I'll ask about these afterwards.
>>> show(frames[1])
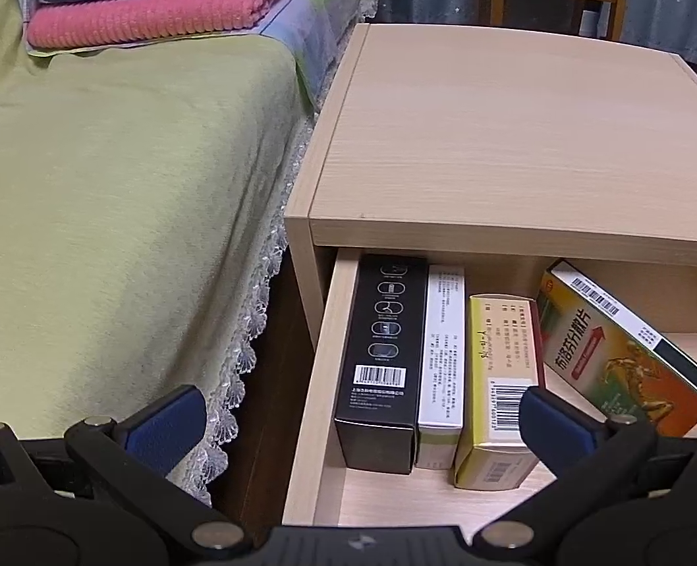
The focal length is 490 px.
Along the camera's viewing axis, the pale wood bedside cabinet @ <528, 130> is 0.31 m out.
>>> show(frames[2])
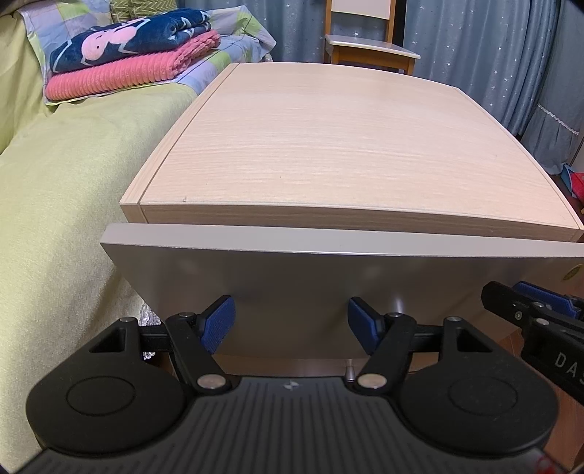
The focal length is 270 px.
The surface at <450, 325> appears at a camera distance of 0.08 m.
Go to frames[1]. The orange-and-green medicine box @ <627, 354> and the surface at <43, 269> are 0.40 m apart.
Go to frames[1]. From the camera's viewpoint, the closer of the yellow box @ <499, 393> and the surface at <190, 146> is the yellow box @ <499, 393>.
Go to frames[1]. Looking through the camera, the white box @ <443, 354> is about 0.26 m away.
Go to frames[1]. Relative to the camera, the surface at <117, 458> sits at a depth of 0.08 m.
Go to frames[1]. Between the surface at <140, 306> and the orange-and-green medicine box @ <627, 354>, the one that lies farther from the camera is the surface at <140, 306>.
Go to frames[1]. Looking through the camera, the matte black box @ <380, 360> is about 0.25 m away.
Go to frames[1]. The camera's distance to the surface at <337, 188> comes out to 0.28 m.
